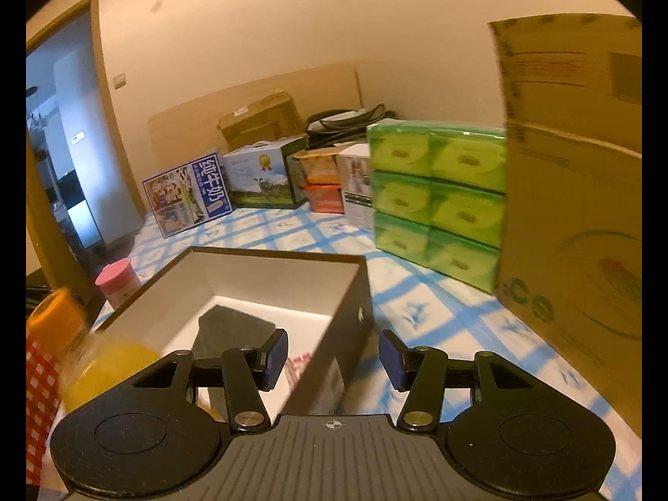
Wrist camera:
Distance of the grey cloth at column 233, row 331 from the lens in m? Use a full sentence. The photo places the grey cloth at column 233, row 331 at a depth of 0.395 m.
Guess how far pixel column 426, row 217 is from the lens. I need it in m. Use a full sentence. The estimated depth of pixel column 426, row 217 from the camera is 0.461 m.
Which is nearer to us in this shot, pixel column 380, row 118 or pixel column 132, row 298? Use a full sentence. Between pixel column 380, row 118 and pixel column 132, row 298, the one more in the foreground is pixel column 132, row 298.
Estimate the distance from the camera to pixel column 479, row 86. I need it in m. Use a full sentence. From the lens, pixel column 479, row 86 is about 0.789 m away.
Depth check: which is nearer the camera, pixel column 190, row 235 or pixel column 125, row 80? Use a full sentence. In this photo, of pixel column 190, row 235 and pixel column 125, row 80, the one closer to the camera is pixel column 190, row 235.
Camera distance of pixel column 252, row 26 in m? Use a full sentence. The depth of pixel column 252, row 26 is 1.224 m.
